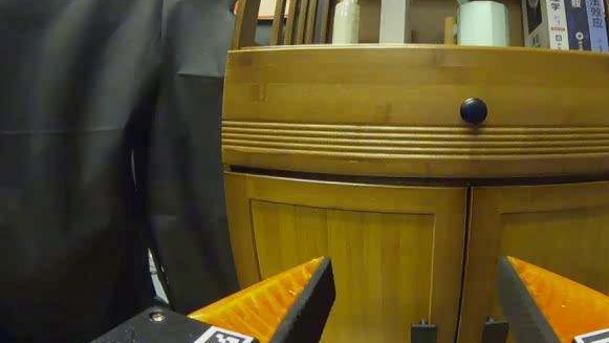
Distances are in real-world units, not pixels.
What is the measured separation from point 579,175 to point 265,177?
1.071 feet

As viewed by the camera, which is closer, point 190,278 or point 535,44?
point 535,44

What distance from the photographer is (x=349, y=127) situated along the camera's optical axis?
322mm

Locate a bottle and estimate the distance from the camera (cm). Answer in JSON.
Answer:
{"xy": [347, 11], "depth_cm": 49.7}

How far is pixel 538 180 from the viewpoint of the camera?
0.878 ft

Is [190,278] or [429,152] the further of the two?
[190,278]

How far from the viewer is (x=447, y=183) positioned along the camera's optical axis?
0.301 metres

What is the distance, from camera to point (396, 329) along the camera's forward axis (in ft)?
1.183

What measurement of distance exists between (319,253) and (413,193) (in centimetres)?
13.3

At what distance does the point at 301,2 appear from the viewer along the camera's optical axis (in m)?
0.534

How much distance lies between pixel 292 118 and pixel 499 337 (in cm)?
36.1

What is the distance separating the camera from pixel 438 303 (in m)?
0.332

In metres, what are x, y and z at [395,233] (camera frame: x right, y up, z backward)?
(0.088, -0.073, -0.330)

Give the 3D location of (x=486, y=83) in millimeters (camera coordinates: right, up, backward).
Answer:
(167, 91, -266)

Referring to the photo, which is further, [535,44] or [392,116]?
[535,44]

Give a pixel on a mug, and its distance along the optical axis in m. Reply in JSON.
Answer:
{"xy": [482, 23], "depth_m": 0.359}

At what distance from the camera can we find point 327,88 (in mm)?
323

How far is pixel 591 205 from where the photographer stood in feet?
0.811

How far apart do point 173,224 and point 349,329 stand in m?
0.535

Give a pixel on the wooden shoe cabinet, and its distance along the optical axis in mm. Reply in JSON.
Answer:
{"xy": [453, 95], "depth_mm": 280}
